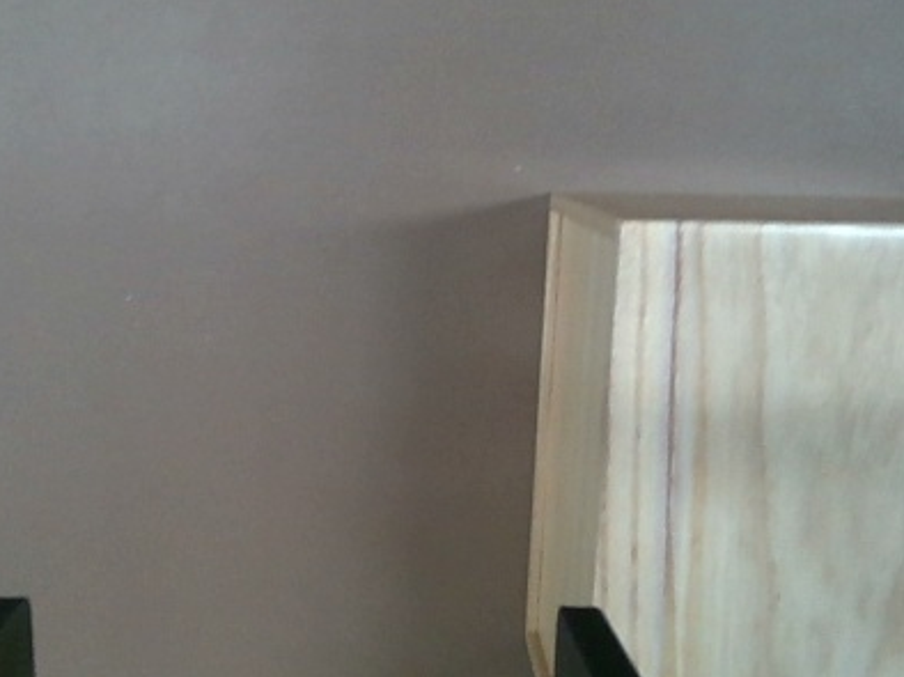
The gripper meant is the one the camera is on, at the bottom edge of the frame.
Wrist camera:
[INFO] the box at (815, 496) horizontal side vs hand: right
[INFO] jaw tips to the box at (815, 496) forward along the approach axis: 28 centimeters
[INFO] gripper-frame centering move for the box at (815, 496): 25 centimeters to the right, 5 centimeters down
